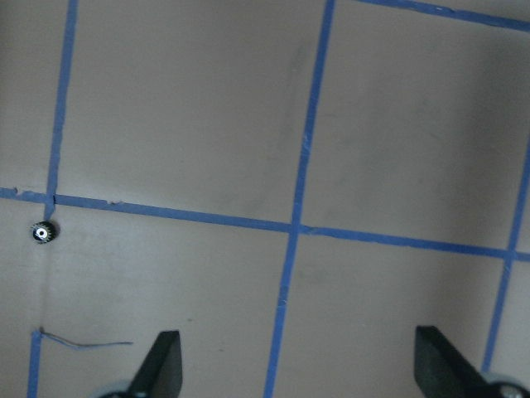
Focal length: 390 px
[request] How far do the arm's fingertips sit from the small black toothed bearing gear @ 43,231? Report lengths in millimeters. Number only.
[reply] 323
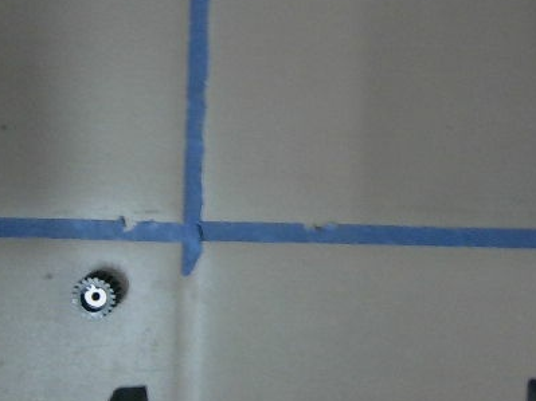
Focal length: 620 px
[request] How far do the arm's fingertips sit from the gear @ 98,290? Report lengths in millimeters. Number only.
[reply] 183
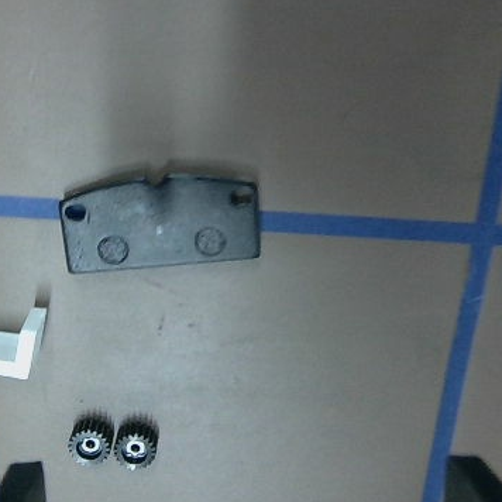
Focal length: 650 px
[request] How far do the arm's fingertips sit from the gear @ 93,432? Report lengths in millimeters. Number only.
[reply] 179
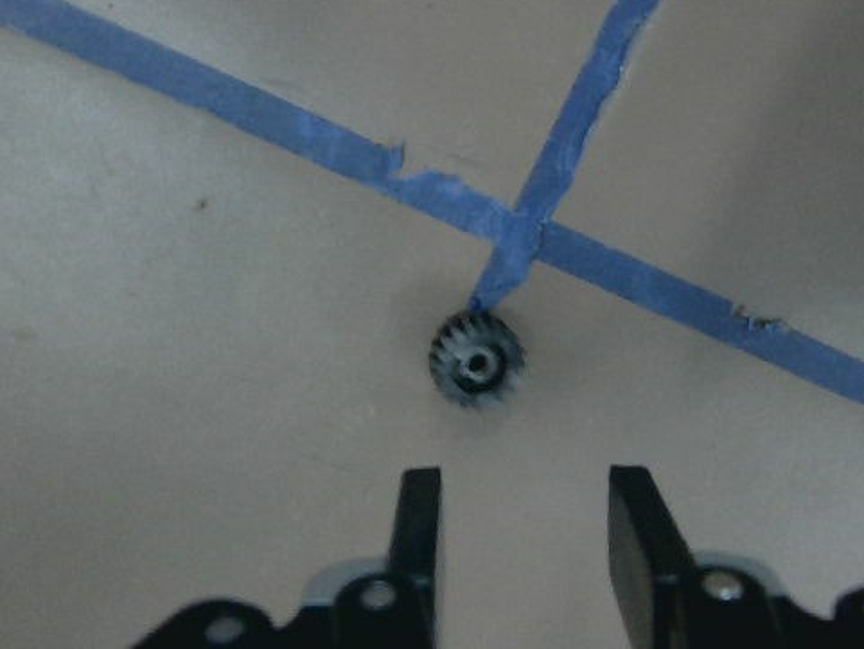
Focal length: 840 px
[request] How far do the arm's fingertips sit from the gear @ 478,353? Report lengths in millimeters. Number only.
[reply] 44
